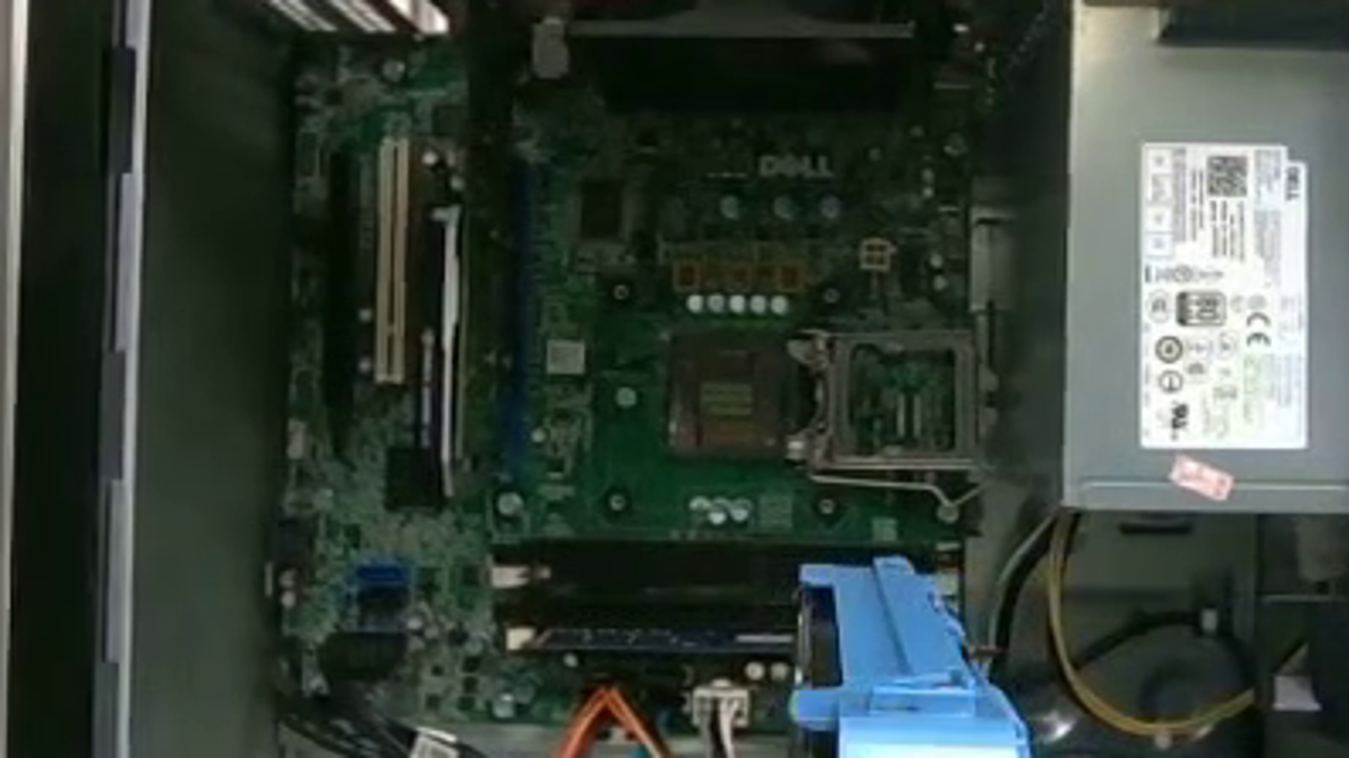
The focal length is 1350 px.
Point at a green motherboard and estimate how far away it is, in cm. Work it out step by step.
Position in the image: (609, 321)
Opposite edges: (290, 377), (980, 391)
Apparent span = √((980 − 290)² + (391 − 377)²) = 690 px
True span ≈ 24.4 cm
Depth = focal length × true span ÷ apparent span = 1350 × 24.4 ÷ 690 = 47.7 cm
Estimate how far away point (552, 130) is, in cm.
48.3
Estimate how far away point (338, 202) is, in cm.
47.6
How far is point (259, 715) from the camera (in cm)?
46.0
